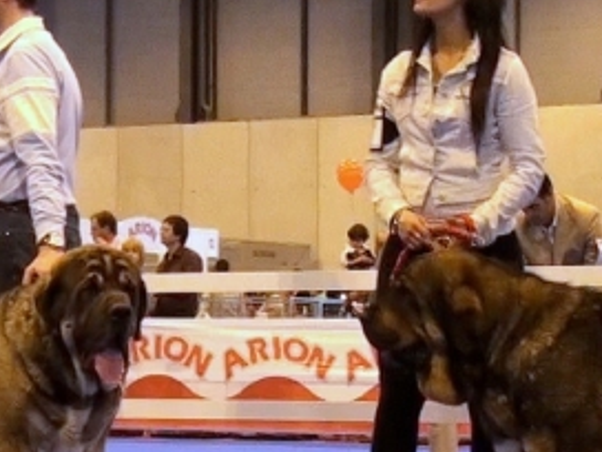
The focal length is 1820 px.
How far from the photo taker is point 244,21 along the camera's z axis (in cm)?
2428

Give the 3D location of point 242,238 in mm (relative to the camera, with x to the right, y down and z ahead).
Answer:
(-761, 158, 23660)

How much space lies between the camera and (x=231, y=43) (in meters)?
24.4

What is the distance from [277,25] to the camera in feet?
79.0

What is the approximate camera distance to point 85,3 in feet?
82.9

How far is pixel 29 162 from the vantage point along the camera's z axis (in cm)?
545

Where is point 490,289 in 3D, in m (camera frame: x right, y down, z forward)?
(0.51, 0.17, 4.95)

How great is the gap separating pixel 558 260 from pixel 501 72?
3.42 m

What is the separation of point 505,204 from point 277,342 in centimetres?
643

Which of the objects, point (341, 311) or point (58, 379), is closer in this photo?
point (58, 379)

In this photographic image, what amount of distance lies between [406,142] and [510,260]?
0.47m

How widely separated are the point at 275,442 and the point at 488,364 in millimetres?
8245

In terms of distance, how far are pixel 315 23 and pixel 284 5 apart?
52 cm

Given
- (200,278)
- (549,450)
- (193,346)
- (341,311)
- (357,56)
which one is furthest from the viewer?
(357,56)

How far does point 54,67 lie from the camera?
560 centimetres

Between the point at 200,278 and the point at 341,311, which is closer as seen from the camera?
the point at 200,278

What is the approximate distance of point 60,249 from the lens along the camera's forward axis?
532 cm

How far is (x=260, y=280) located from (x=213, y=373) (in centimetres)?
555

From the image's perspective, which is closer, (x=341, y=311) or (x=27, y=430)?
(x=27, y=430)

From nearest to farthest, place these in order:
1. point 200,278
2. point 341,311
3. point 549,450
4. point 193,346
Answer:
point 549,450 → point 200,278 → point 193,346 → point 341,311

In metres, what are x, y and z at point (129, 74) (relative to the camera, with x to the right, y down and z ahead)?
(-2.35, -2.07, 24.98)

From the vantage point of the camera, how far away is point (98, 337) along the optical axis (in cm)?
498

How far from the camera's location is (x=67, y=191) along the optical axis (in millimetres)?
5502
